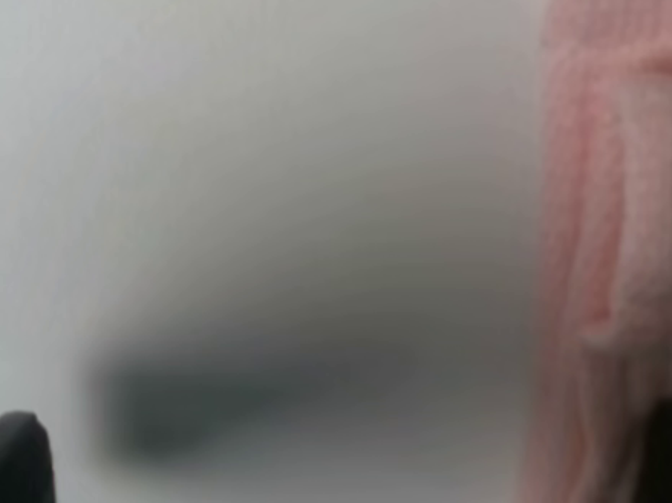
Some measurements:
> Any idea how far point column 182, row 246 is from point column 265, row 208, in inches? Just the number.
0.5
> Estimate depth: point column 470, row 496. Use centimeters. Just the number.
13.4
